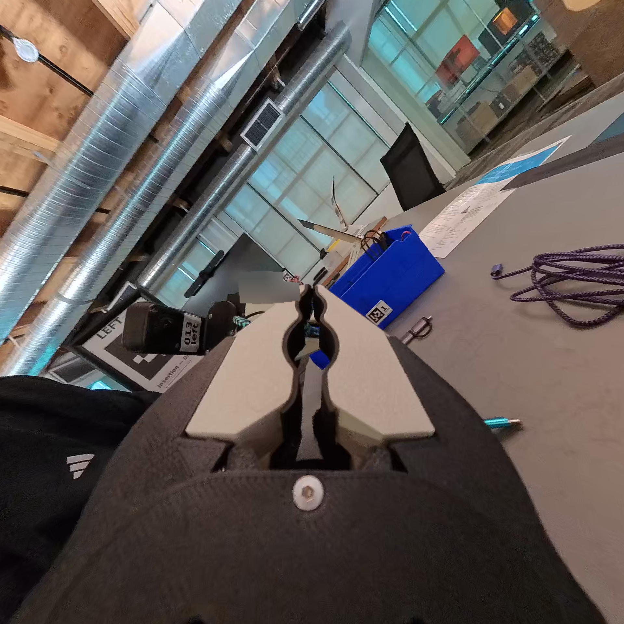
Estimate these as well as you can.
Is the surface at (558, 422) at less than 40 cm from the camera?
yes
